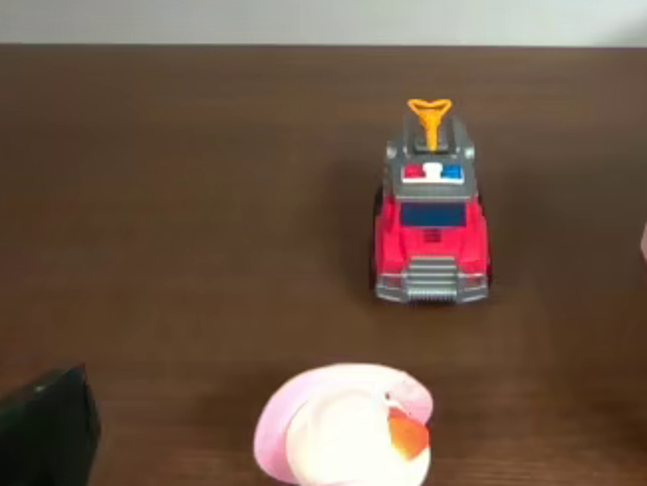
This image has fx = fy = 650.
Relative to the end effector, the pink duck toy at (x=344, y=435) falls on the left.
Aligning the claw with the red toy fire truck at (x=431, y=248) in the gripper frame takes 0.5 inches to the right and 4.1 inches down.
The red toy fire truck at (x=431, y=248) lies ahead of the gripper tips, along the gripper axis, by 8.0 inches.
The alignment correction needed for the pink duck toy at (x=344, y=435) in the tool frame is 0.8 inches to the left and 4.5 inches down.
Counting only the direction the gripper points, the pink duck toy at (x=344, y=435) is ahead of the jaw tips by 3.7 inches.
